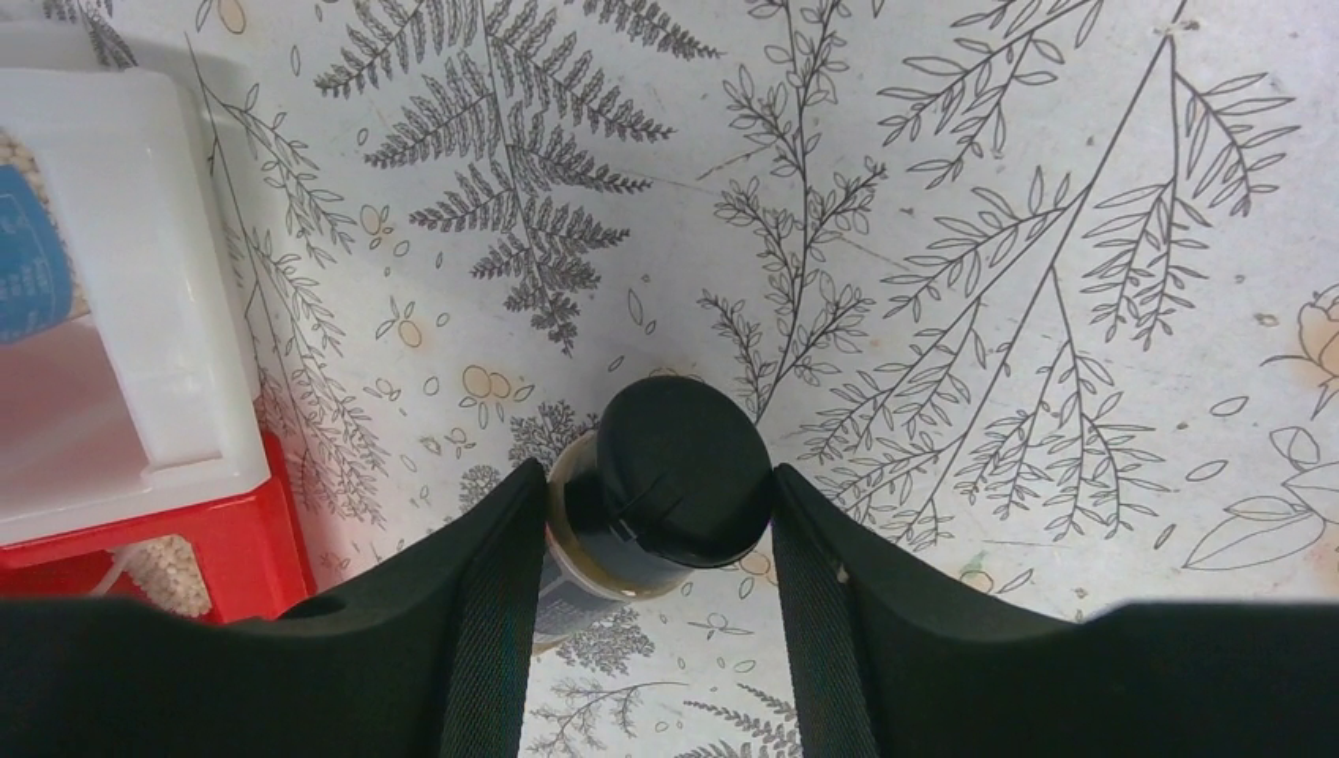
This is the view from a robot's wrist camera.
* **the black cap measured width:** 35 millimetres
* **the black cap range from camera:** 130 millimetres
